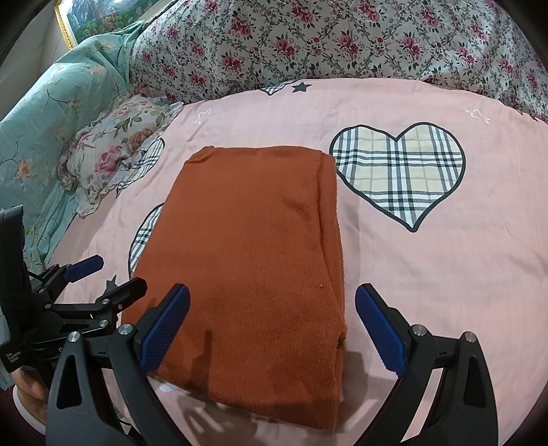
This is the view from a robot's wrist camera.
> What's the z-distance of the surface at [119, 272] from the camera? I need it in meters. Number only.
0.264
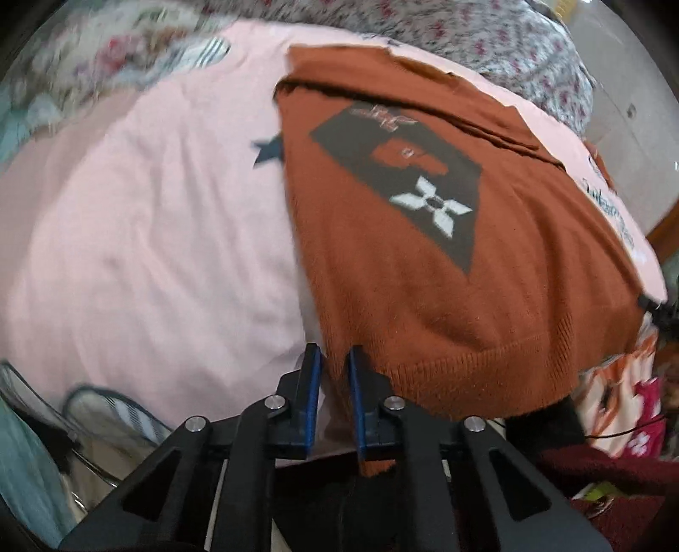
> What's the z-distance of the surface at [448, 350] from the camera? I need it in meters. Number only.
0.136
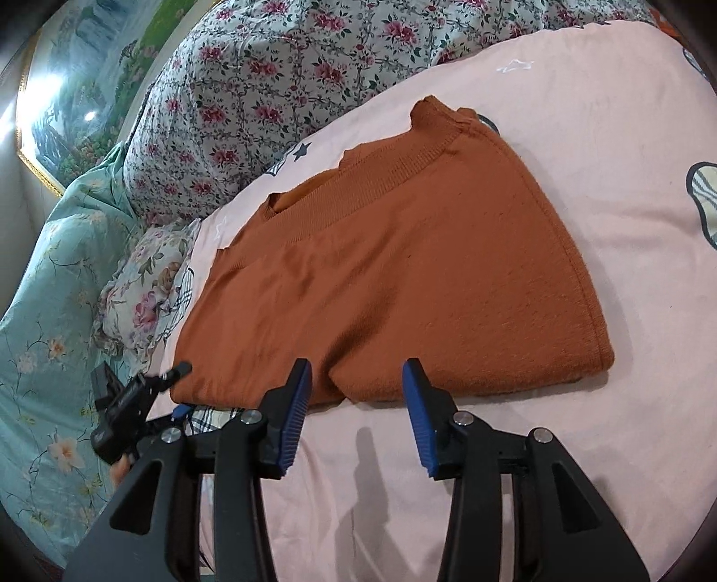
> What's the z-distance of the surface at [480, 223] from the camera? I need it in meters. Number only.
0.157
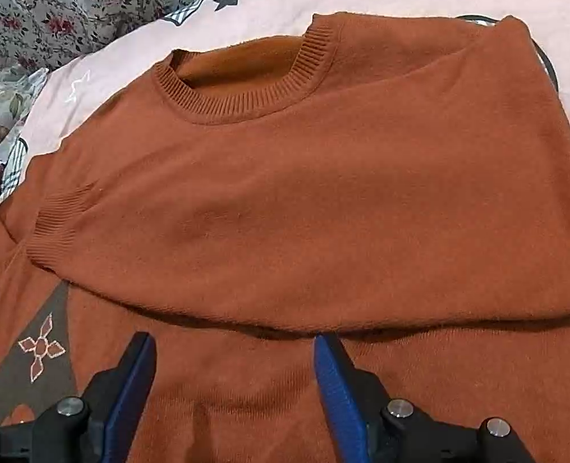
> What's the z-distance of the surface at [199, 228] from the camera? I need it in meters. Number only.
0.190
